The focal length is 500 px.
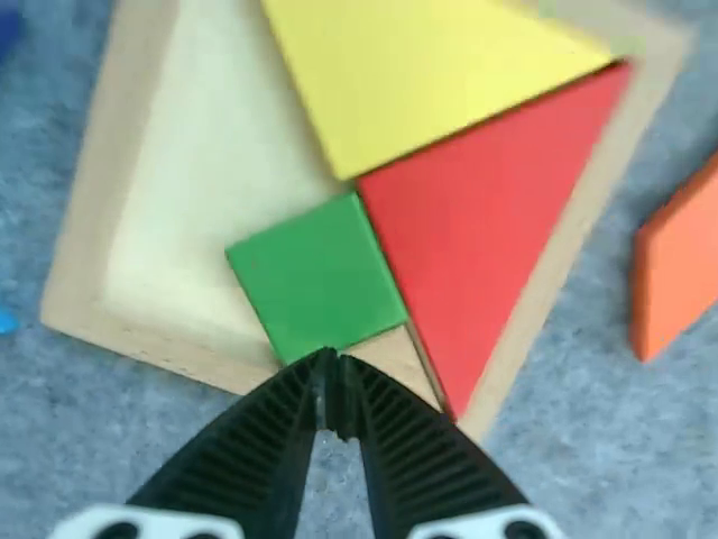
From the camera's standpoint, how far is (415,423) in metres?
0.098

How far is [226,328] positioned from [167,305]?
0.016 metres

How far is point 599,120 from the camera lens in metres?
0.119

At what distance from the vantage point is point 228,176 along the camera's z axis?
12.6cm

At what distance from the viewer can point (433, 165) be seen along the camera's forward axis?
0.120 m

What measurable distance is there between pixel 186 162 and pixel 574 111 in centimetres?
9.4

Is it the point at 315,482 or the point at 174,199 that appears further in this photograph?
the point at 315,482

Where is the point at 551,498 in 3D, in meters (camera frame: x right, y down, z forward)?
(0.054, 0.069, 0.153)

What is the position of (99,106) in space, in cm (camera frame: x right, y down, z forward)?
(-6.4, -3.8, 11.9)

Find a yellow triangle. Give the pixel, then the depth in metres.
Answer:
[426,79], 0.116 metres

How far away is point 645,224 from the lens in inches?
5.23

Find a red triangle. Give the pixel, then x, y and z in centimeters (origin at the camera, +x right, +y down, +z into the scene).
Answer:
(484, 236), at (2.8, -0.8, 12.5)

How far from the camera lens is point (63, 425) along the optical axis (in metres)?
0.143

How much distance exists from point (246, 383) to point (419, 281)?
54 mm

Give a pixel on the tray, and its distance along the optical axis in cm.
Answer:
(90, 225), 12.6 cm

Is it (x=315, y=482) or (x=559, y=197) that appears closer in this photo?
(x=559, y=197)

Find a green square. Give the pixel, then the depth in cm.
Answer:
(321, 276), 12.6 cm

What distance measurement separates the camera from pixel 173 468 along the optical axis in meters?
0.083

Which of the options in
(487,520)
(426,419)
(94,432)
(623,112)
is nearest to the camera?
(487,520)

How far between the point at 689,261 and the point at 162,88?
0.135 m

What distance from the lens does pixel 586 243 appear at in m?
0.134
